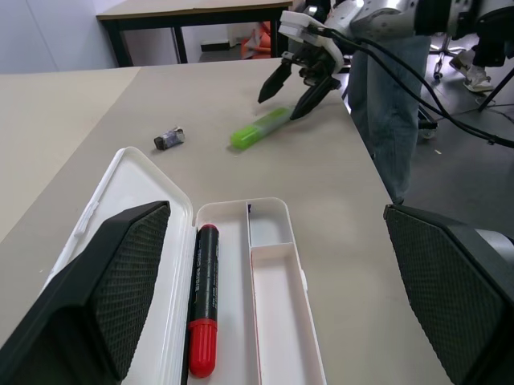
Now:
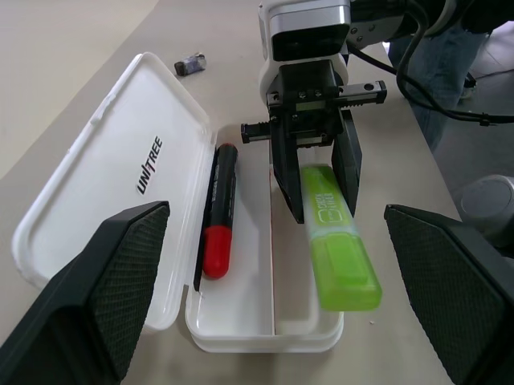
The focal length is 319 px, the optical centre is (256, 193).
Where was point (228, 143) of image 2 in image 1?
[209, 224]
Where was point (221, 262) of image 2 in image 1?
[207, 358]
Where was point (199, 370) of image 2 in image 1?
out of view
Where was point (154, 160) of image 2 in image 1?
hidden
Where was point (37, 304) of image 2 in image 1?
on the gripper
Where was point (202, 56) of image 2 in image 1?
[181, 130]
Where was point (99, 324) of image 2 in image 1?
on the gripper
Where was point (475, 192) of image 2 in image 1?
hidden
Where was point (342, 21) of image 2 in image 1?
moved
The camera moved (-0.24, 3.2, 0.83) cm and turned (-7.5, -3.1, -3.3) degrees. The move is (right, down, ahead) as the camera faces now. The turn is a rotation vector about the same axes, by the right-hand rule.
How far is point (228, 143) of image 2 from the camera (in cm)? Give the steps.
Match in image 1: (209, 224)
Lens distortion: small
Without the rotation = (209, 224) rotated by (7.5, 3.1, 3.3) degrees = (226, 180)
Shift in y = 180 - 143 = 37 px
Pixels from centre = 180 - 193 = -13 px
Depth = (focal length * move down - pixels from centre * move ahead) / shift = (319 * 3.2 - (-13) * 0.83) / 37 = (1020.8 - (-10.79)) / 37 = 1031.59 / 37 = 27.9 cm
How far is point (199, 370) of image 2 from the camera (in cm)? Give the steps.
Match in image 1: out of view, so can't triangulate
Depth ≈ 16.2 cm
